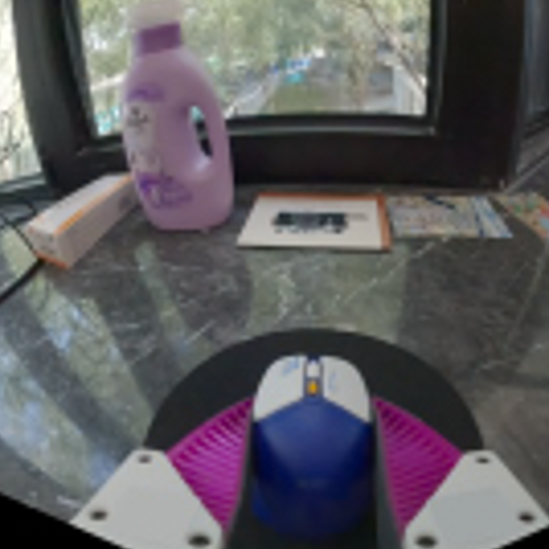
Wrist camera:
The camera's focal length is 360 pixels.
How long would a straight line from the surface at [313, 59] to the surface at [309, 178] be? about 164 mm
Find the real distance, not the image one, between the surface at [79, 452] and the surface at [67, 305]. about 178 mm
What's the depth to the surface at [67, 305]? about 337 mm
